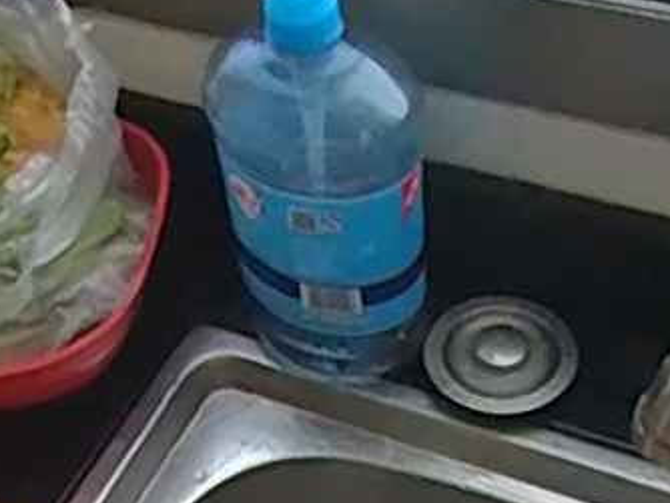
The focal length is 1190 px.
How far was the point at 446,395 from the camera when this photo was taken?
2.190ft

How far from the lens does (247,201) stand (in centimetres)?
62.4

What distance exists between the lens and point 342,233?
0.604 metres

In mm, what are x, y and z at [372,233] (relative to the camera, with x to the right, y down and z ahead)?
(19, -9, 605)

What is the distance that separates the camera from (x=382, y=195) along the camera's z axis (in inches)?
23.52

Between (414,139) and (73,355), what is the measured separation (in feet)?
0.704

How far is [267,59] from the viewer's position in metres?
0.578

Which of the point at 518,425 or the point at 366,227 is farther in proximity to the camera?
the point at 518,425

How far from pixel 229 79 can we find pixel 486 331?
20.8 cm

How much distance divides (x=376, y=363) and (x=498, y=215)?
114mm

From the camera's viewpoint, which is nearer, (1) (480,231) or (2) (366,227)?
(2) (366,227)

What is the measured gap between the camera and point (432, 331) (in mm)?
691

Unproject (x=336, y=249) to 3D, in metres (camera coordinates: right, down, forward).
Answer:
(0.000, -0.001, 0.611)

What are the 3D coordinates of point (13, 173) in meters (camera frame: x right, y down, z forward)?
(-0.169, -0.041, 0.626)

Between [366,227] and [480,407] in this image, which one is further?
[480,407]

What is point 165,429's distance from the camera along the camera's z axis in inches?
26.97

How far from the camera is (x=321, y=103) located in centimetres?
60.4

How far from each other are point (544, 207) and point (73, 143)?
0.921 feet

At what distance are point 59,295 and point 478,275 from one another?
250mm

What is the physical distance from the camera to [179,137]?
770mm
